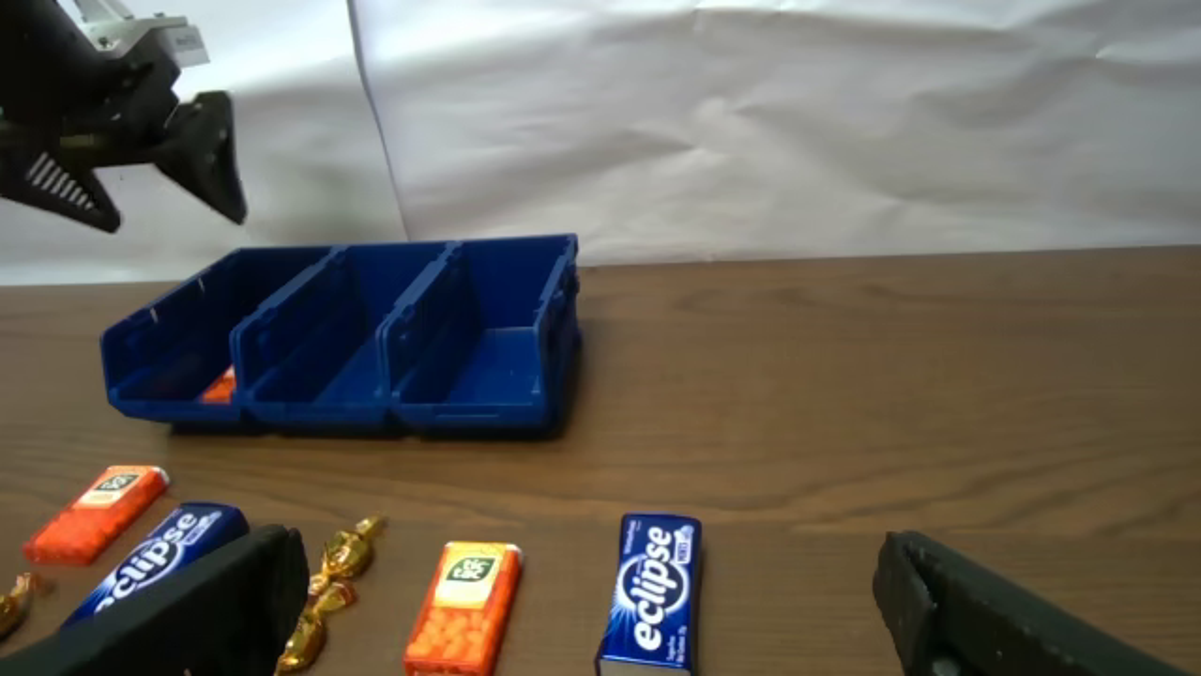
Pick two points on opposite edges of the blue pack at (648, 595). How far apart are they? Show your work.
Actual size: about 3.5 cm
Edge pixels: (614, 593), (697, 598)
Apparent size = sqrt((697 - 614)^2 + (598 - 593)^2) = 83 px
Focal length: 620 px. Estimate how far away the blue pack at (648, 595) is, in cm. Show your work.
Depth = focal length * actual size / apparent size = 620 * 3.5 / 83 = 26.1 cm
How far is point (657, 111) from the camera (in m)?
0.54
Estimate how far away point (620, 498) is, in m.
0.34
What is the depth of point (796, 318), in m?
0.50
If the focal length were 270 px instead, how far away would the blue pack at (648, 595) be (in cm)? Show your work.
Depth = focal length * actual size / apparent size = 270 * 3.5 / 83 = 11.4 cm
